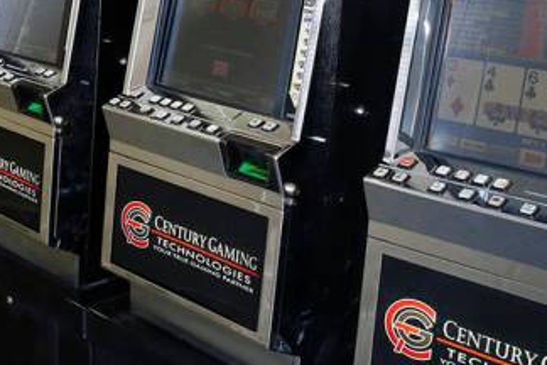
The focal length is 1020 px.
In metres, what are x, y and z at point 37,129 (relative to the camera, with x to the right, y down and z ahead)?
(-0.66, -0.15, 2.82)

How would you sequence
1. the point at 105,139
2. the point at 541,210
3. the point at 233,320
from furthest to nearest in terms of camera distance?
the point at 105,139, the point at 233,320, the point at 541,210

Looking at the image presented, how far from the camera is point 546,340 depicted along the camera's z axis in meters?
1.74

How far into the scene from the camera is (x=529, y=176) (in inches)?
69.5

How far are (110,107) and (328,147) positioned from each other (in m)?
0.61

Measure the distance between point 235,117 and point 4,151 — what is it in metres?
1.01

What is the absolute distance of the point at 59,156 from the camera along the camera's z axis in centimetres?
278

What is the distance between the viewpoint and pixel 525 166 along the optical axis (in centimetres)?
178

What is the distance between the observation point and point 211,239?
7.60 ft

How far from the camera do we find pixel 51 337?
3.01 meters

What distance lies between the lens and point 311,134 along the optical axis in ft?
7.00

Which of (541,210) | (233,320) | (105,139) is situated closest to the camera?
(541,210)

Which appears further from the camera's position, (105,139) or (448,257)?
(105,139)

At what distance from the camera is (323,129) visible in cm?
213

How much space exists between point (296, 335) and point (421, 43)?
2.37ft

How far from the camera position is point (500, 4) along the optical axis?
1.83 meters

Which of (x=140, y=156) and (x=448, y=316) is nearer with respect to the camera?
(x=448, y=316)

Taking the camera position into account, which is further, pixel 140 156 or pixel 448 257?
pixel 140 156

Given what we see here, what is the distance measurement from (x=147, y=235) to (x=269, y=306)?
0.43 metres

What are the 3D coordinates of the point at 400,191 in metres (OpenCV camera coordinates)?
(0.23, 0.02, 1.84)

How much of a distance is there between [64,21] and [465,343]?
5.14 feet

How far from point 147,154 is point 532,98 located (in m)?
1.00

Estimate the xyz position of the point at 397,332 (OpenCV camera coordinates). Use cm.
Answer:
(23, 27, 193)
